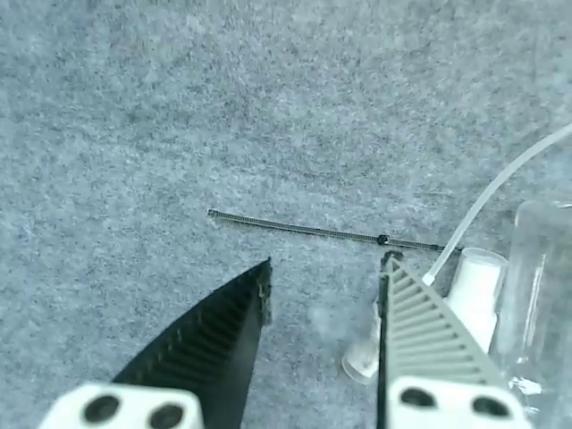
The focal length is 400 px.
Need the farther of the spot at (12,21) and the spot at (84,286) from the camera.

The spot at (84,286)

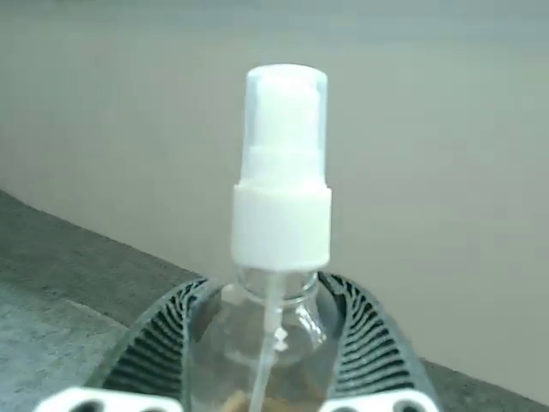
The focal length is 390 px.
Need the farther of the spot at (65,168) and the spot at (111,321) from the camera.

The spot at (65,168)

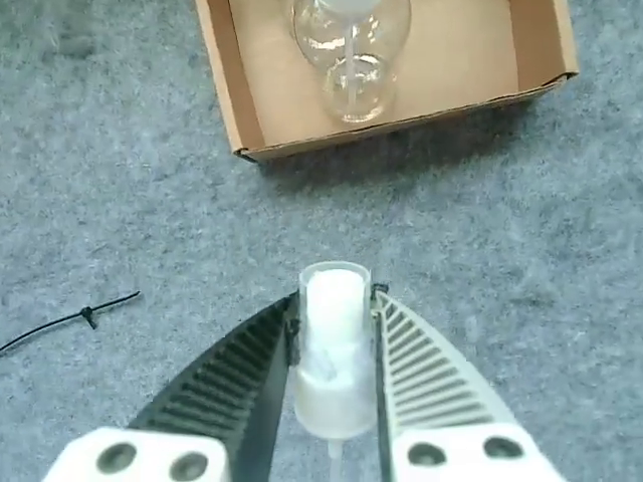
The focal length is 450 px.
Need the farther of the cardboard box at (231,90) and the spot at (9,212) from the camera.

The spot at (9,212)

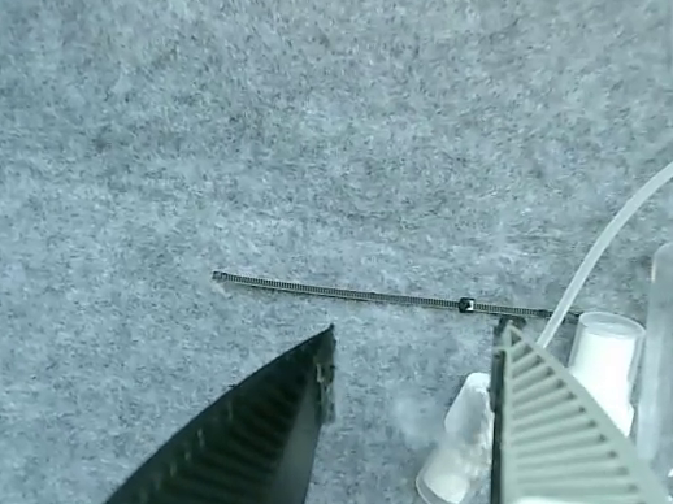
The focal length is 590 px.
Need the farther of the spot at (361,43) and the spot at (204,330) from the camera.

The spot at (204,330)

